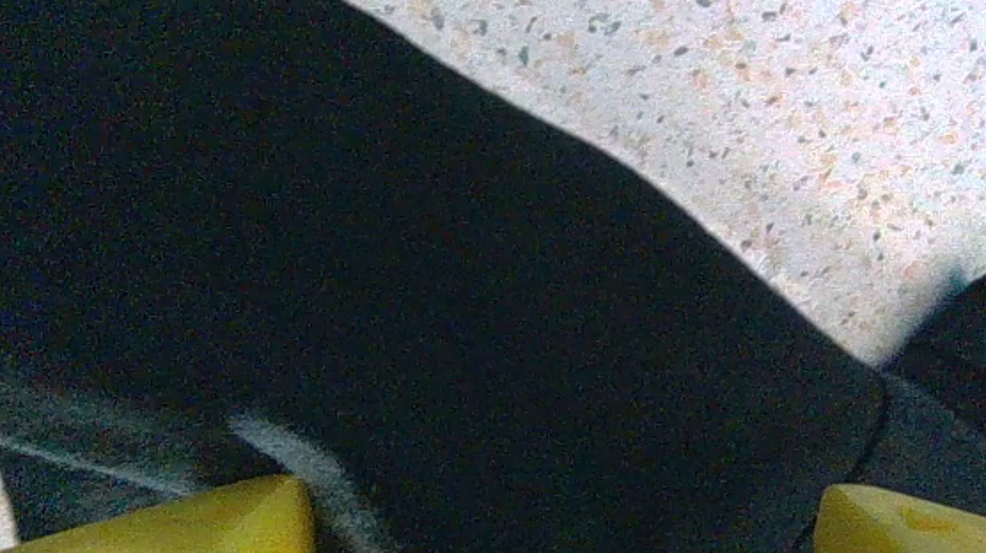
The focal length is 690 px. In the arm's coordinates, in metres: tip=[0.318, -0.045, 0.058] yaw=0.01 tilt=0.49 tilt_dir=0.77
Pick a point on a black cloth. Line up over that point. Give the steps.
Black cloth: pixel (431, 337)
Where the gripper would land: (488, 420)
Gap right in the picture ≈ -0.010 m
Gap up in the picture ≈ 0.016 m
Picture right, in the arm's axes = (cos(yaw), sin(yaw)) = (cos(0.01), sin(0.01)) = (1.000, 0.010)
Picture up, in the arm's axes = (-sin(yaw), cos(yaw)) = (-0.010, 1.000)
Move = gap right × picture right + gap up × picture up = -0.010 × (1.000, 0.010) + 0.016 × (-0.010, 1.000) = (-0.010, 0.016) m
Target = tip + move = (0.318, -0.045) + (-0.010, 0.016) = (0.308, -0.029) m
Distance to move = √((-0.010)² + 0.016²) = 0.019 m
Lined up before the move (within 0.02 m)? 0.019 < 0.02, so yes
